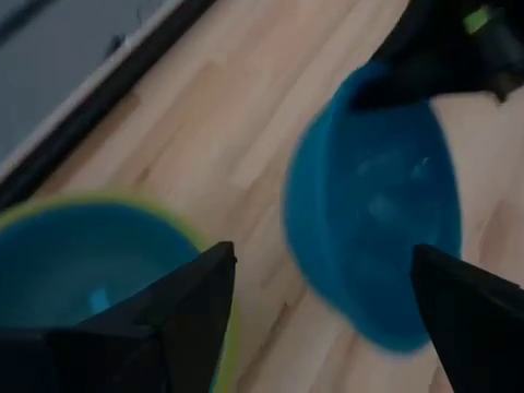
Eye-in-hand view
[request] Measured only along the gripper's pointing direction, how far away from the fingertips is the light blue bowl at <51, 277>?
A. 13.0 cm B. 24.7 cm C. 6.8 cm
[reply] A. 13.0 cm
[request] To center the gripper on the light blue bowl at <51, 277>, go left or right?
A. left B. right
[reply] A. left
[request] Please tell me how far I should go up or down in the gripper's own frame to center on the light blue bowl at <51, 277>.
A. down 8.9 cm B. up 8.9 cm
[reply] A. down 8.9 cm
